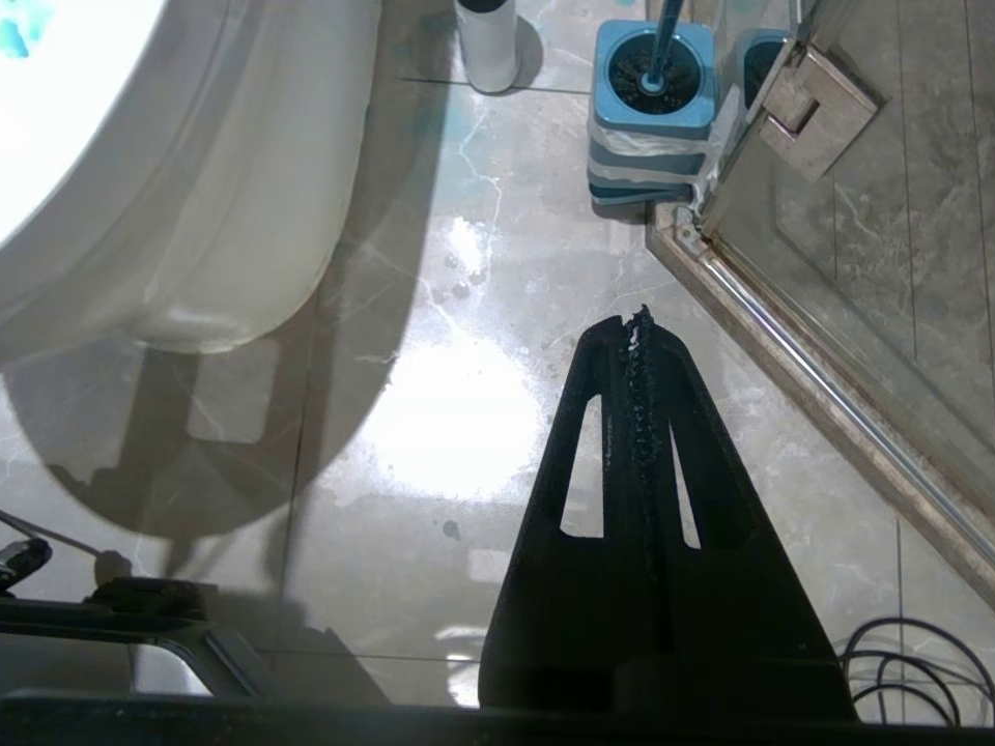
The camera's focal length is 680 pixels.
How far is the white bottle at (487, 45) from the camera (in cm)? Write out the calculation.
True span ≈ 5.4 cm
Edges: (460, 47), (515, 45)
Span in pixels = √((515 − 460)² + (47 − 45)²) = 55 px
Depth = focal length × true span ÷ span in pixels = 680 × 5.4 ÷ 55 = 66.8 cm
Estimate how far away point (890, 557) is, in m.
0.64
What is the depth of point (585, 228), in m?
0.70
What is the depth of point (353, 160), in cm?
71.1
